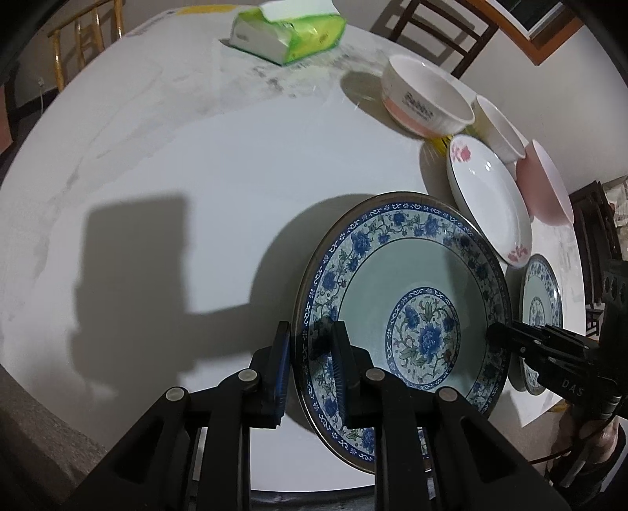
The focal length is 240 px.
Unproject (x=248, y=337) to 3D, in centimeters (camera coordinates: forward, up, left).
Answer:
(14.1, -4.4, 4.0)

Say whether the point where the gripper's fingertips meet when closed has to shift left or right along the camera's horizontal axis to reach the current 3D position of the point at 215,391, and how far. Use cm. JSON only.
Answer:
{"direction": "left", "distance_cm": 3.4}

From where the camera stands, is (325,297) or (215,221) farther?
(215,221)

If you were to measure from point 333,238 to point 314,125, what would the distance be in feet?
0.429

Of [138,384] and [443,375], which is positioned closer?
[138,384]

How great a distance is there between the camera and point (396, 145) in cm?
21.7

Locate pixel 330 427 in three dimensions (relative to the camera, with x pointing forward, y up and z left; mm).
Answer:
(106, -84, -9)

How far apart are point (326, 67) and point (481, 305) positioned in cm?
31.9

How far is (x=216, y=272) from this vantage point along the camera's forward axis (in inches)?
5.70

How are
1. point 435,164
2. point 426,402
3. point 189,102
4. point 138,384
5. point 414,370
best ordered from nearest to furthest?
point 426,402 → point 138,384 → point 414,370 → point 189,102 → point 435,164

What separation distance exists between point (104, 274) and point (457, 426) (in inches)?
8.06

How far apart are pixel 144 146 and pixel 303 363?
8.14 inches

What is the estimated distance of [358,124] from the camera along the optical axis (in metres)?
0.210

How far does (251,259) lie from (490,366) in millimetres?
211

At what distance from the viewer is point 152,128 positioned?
155 millimetres

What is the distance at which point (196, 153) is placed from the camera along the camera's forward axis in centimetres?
16.0

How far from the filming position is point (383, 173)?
0.658 feet

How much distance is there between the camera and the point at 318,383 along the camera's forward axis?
0.379ft

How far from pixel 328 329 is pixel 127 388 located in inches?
5.52

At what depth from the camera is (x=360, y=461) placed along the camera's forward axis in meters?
0.098

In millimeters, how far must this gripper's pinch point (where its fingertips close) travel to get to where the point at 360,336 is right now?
32

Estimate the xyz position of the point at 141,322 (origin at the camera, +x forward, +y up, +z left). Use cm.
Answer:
(12.4, -3.6, 10.9)

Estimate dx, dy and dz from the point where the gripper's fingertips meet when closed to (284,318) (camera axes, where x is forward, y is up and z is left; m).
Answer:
(0.018, 0.002, 0.017)

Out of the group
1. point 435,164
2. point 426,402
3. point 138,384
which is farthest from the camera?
point 435,164

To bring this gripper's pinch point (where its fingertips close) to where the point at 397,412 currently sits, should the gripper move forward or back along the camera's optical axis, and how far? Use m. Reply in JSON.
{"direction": "back", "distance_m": 0.072}

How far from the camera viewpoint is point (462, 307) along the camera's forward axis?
16.7 centimetres
